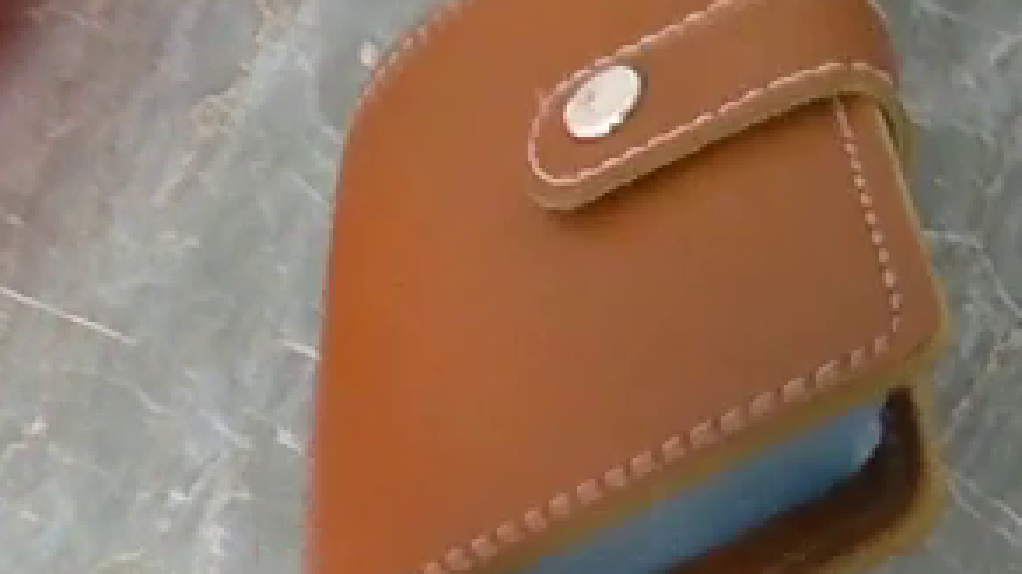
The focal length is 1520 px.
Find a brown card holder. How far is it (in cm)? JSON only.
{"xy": [628, 274], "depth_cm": 15.2}
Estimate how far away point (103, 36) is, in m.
0.26
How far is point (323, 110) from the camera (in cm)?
24.1
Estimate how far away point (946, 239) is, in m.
0.19
